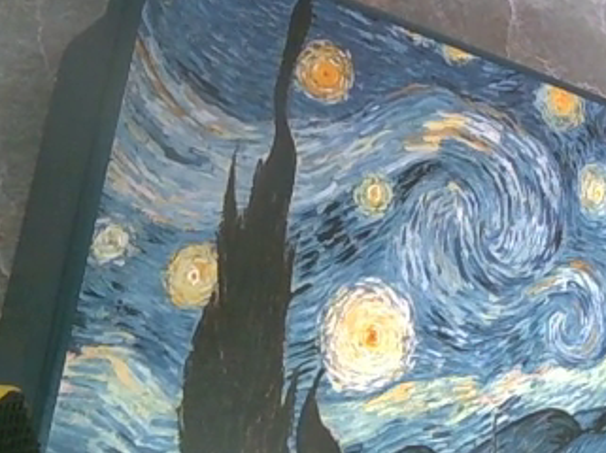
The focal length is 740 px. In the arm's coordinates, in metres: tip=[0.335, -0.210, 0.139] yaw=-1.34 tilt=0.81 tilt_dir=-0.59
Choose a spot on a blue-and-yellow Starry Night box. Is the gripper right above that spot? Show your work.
Blue-and-yellow Starry Night box: at (344, 336)
Going straight down, the gripper lands at: (228, 357)
Offset right in the picture ~ 0.025 m
Offset up in the picture ~ 0.001 m
Picture right, in the arm's axes = (cos(yaw), sin(yaw)) = (cos(-1.34), sin(-1.34)) = (0.229, -0.973)
Picture up, in the arm's axes = (-sin(yaw), cos(yaw)) = (0.973, 0.229)
Move = offset right * picture right + offset up * picture up = 0.025 * (0.229, -0.973) + 0.001 * (0.973, 0.229) = (0.007, -0.024) m
Goal = tip + move = (0.335, -0.210) + (0.007, -0.024) = (0.342, -0.234) m
Distance to move = sqrt(0.007**2 + (-0.024)**2) = 0.025 m
Lined up (within 0.02 m)? 0.025 >= 0.02, so no
